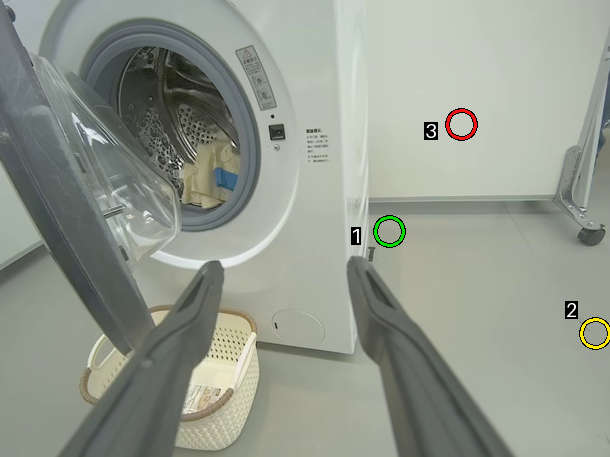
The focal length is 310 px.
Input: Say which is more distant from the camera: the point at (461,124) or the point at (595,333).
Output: The point at (461,124)
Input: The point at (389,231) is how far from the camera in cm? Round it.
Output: About 107 cm
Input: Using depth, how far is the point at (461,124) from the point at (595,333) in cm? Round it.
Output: About 61 cm
